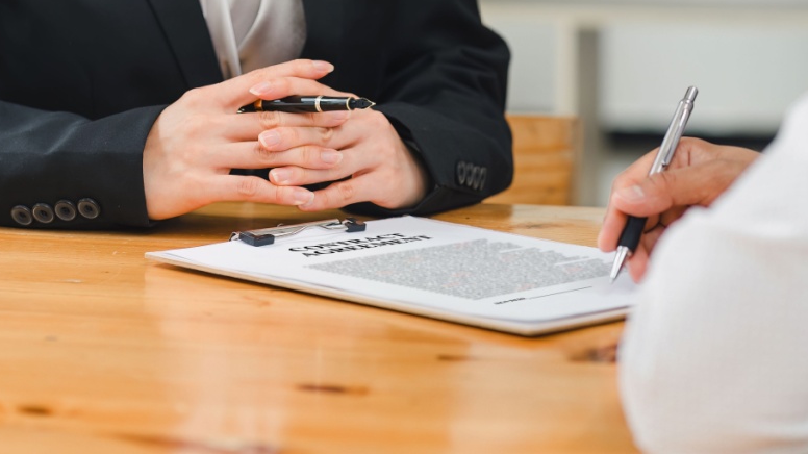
* **less depth (the spot at (141, 3) vs the clipboard):** the clipboard
* **depth excess of the spot at (454, 68) over the spot at (98, 180):** 0.31 metres
* **the ballpoint pen at pixel (656, 168) observed depth:** 1.29 metres
